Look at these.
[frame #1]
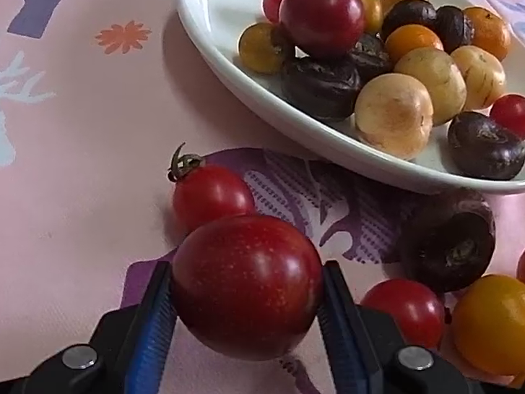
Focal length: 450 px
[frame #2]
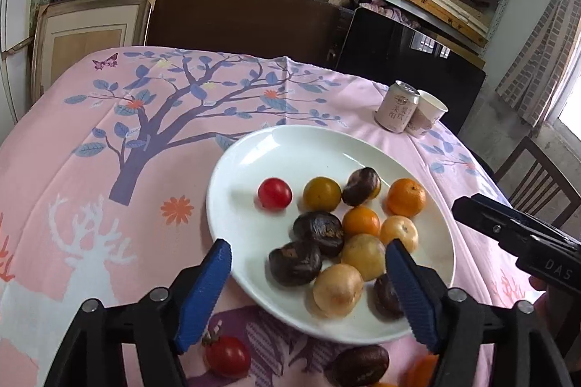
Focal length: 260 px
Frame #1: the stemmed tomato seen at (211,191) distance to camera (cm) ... 15
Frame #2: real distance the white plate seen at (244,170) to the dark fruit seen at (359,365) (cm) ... 20
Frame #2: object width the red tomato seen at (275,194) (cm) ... 3
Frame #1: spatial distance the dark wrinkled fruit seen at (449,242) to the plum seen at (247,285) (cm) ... 9
